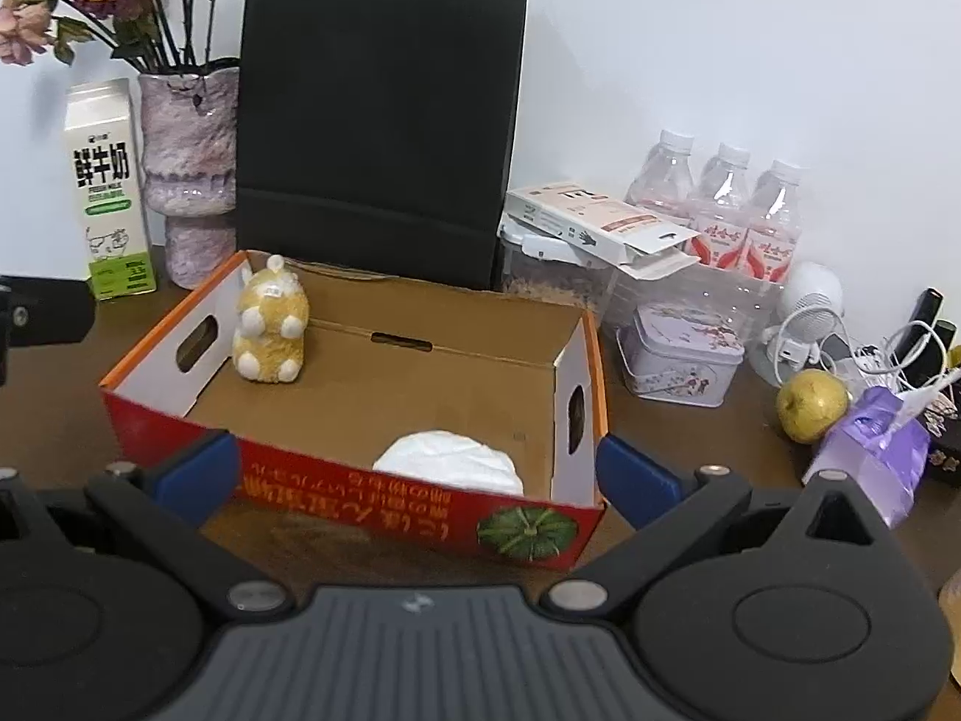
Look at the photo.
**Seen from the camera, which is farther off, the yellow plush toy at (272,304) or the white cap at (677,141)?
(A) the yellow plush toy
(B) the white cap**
(B) the white cap

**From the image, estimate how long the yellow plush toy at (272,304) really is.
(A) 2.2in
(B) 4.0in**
(B) 4.0in

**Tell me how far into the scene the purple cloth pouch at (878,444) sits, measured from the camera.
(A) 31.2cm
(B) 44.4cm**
(A) 31.2cm

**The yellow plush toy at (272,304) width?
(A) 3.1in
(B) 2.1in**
(B) 2.1in

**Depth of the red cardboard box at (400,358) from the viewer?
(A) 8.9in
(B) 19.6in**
(B) 19.6in

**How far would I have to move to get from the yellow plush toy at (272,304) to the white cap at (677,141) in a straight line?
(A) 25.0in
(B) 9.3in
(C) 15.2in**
(C) 15.2in

